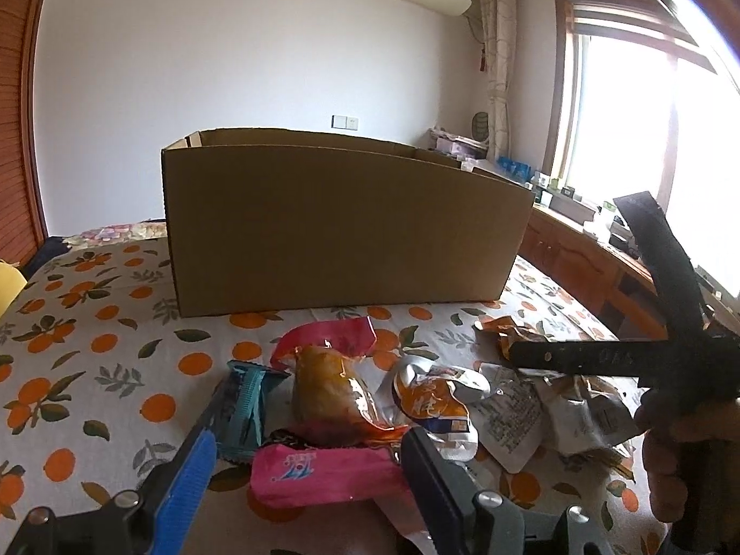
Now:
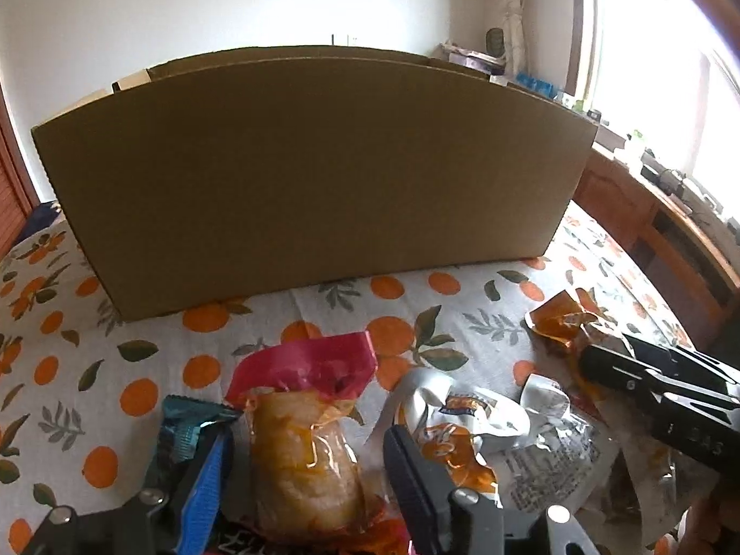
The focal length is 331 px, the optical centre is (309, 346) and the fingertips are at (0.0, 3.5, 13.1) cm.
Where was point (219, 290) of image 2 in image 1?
[258, 302]
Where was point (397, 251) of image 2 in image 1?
[387, 288]
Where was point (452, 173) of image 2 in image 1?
[427, 234]
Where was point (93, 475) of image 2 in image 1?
[151, 413]
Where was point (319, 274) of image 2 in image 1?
[331, 299]
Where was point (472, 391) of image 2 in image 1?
[446, 366]
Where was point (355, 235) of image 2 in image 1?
[359, 272]
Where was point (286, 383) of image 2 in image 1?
[319, 346]
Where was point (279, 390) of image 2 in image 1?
[315, 345]
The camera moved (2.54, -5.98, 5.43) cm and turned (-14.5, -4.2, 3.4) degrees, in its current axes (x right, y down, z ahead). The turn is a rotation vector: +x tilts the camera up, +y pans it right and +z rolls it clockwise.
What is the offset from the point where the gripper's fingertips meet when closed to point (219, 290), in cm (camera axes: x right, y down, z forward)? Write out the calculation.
Same point in image 1: (258, 302)
Lens distortion: small
Corrected for the turn = (258, 302) rotated by (14.5, 4.2, -3.4) degrees = (275, 215)
Disparity in y = 215 - 290 = -75 px
Pixels from centre = 215 - 346 = -131 px
Depth = (focal length × move down - pixels from centre × move ahead) / disparity = (331 × (-5.98) - (-131) × 5.43) / (-75) = (-1979.38 - (-711.33)) / (-75) = -1268.05 / (-75) = 16.9 cm
Right of the camera ≈ -4.7 cm
Down from the camera ≈ -3.0 cm
From the fingertips = (right, down, depth) - fingertips = (-4.7, -3.0, 16.9) - (0.0, 3.5, 13.1) = (-4.7, -6.5, 3.8) cm
Between the fingers? no
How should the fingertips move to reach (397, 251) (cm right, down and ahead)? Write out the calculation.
Same point in image 1: (387, 288)
Lens distortion: small
Corrected for the turn = (387, 288) rotated by (14.5, 4.2, -3.4) degrees = (414, 187)
Disparity in y = 187 - 251 = -64 px
Pixels from centre = 187 - 346 = -159 px
Depth = (focal length × move down - pixels from centre × move ahead) / disparity = (331 × (-5.98) - (-159) × 5.43) / (-64) = (-1979.38 - (-863.37)) / (-64) = -1116.01 / (-64) = 17.4 cm
Right of the camera ≈ 4.9 cm
Down from the camera ≈ -5.3 cm
From the fingertips = (right, down, depth) - fingertips = (4.9, -5.3, 17.4) - (0.0, 3.5, 13.1) = (4.9, -8.8, 4.3) cm
Between the fingers? no
